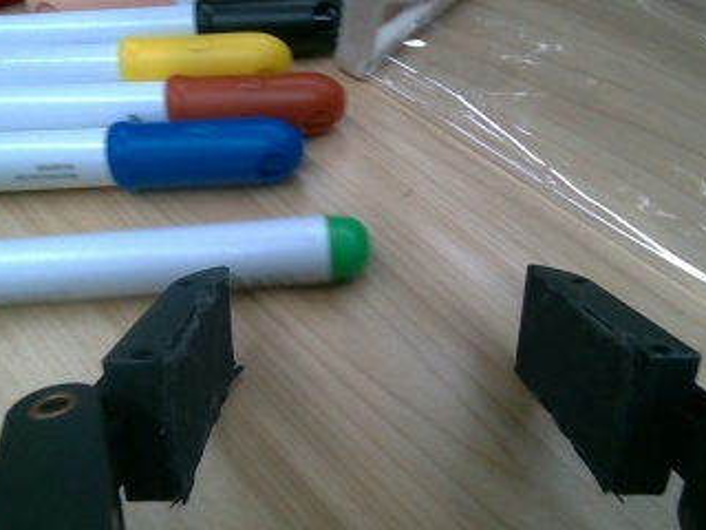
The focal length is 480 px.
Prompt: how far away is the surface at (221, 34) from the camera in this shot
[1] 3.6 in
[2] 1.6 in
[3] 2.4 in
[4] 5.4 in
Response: [4] 5.4 in

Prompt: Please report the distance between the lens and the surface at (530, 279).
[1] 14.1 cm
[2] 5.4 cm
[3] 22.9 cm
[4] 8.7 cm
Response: [4] 8.7 cm

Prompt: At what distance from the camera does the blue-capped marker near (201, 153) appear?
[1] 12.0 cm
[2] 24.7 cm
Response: [1] 12.0 cm

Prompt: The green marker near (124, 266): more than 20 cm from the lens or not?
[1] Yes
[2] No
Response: [2] No

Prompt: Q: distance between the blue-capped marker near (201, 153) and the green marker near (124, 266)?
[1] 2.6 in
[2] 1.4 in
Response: [2] 1.4 in

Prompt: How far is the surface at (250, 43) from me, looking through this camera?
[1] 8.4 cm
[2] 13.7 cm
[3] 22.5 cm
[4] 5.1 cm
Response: [2] 13.7 cm

